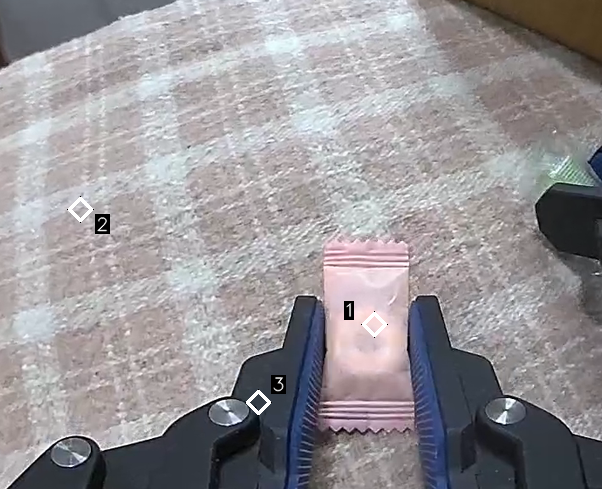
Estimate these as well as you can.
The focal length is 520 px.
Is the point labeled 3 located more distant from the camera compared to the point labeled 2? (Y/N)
N.
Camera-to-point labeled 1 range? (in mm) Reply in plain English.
The camera sees the point labeled 1 at a depth of 119 mm.
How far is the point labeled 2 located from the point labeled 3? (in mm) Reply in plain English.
From the point labeled 2 to the point labeled 3 it is 92 mm.
